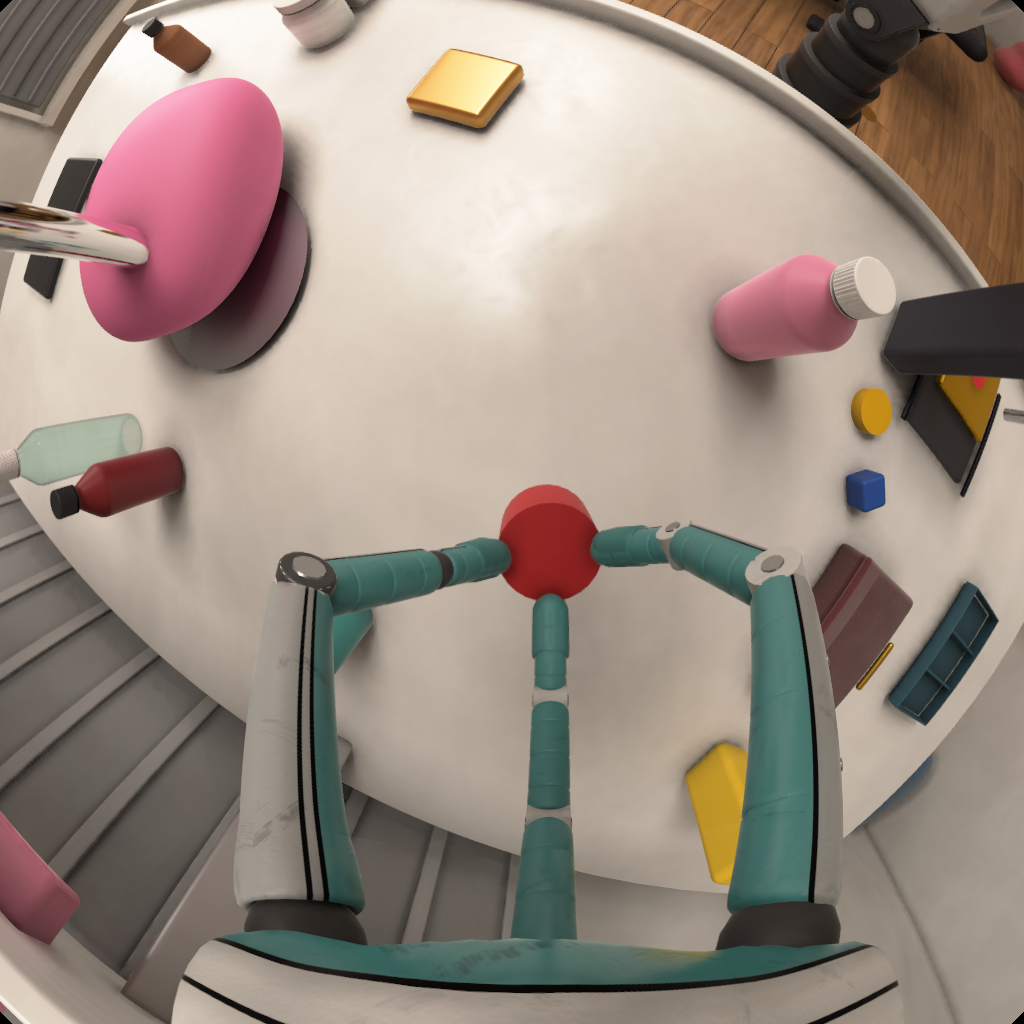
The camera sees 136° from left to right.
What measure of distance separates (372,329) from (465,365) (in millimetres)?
98

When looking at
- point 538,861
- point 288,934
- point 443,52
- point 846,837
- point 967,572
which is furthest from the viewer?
point 846,837

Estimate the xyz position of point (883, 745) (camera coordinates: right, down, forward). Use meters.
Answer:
(0.612, 0.385, 0.447)

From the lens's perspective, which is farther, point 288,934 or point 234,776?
point 234,776

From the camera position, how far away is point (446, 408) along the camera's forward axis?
0.38m

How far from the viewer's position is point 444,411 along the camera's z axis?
1.245 ft

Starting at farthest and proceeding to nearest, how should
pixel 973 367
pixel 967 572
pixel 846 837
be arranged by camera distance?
pixel 846 837 → pixel 967 572 → pixel 973 367

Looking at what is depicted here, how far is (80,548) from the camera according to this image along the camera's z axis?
0.49 meters

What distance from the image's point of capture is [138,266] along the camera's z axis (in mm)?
226

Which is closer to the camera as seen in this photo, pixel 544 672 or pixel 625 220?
pixel 544 672

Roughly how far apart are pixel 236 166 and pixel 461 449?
34.0 cm

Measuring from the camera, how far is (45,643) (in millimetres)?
408

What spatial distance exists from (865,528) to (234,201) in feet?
2.30

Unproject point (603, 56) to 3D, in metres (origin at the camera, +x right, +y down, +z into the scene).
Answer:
(0.095, -0.475, 0.261)

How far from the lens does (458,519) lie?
1.329 feet

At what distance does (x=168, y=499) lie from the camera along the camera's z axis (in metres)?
0.43

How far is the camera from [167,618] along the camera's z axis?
49.0cm

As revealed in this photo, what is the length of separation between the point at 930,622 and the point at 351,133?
939 mm

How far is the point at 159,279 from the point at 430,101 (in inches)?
11.71

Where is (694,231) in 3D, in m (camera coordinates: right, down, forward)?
(0.168, -0.257, 0.313)

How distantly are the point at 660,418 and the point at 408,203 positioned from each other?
0.31 m

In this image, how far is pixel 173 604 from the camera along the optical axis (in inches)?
18.89

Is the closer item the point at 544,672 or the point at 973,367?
the point at 544,672
